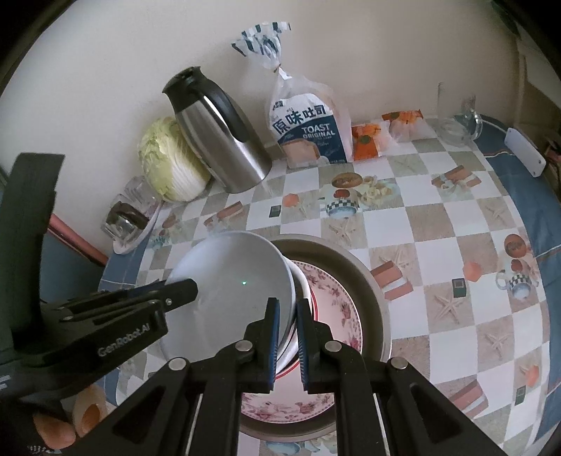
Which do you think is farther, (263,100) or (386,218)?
(263,100)

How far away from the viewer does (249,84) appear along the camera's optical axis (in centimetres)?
36.6

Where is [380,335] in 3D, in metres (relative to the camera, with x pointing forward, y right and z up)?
(0.173, 0.089, -0.082)

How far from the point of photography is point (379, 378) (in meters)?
0.062

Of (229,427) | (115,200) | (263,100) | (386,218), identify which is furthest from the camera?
(115,200)

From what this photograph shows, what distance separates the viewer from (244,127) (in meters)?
0.301

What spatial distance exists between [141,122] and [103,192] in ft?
1.552

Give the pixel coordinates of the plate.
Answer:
(333, 302)

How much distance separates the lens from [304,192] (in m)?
0.369

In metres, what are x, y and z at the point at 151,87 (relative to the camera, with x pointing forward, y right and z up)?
(0.345, -0.327, 0.394)

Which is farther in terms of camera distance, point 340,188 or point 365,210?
point 340,188

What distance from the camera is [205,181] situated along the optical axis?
1.545 feet

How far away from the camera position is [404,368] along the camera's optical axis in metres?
0.060

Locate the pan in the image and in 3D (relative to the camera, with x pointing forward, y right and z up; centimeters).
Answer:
(368, 281), at (19.9, 8.3, -3.3)

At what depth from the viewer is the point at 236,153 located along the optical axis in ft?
1.220

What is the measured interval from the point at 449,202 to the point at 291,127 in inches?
11.05

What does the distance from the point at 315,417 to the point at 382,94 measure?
56.4cm

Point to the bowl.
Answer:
[231, 291]

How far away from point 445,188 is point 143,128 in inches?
28.60

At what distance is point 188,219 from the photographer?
46.7cm
